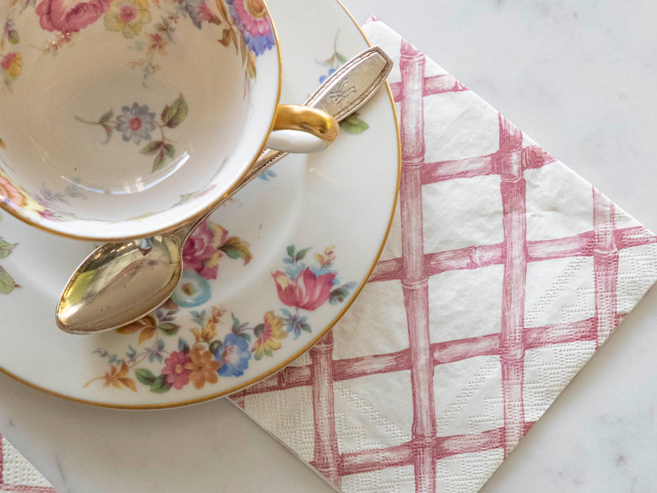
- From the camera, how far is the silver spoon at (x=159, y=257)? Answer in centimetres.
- ~39.0 centimetres
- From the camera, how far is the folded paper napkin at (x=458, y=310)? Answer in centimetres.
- ~42.0 centimetres
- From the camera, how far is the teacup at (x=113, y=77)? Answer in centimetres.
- ~38.6 centimetres
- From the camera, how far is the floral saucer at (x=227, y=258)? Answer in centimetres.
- ~40.0 centimetres
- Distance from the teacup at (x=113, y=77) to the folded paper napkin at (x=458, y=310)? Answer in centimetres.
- ~13.0 centimetres
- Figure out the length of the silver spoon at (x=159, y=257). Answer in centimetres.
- ~12.6 centimetres
